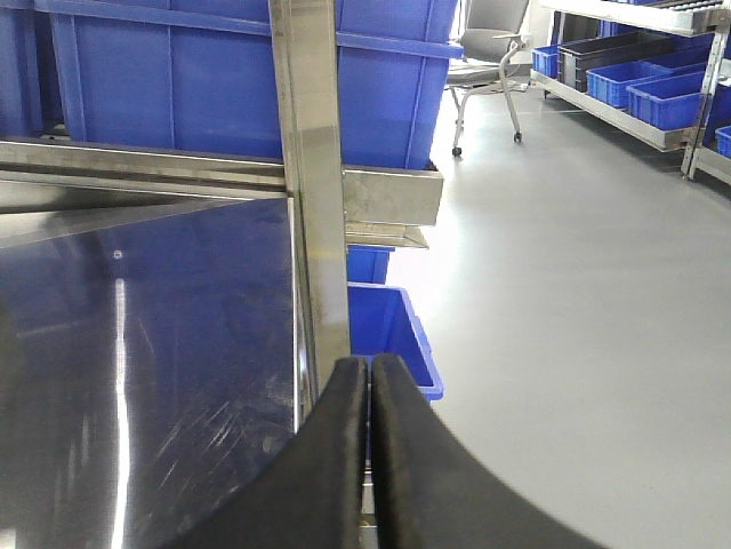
depth reading for pixel 706,22	260.5 centimetres
distant one of pixel 388,480, pixel 626,471	Pixel 626,471
pixel 463,262 distance from lens	215.6 centimetres
est. distance pixel 463,262 to pixel 626,471	102.0 centimetres
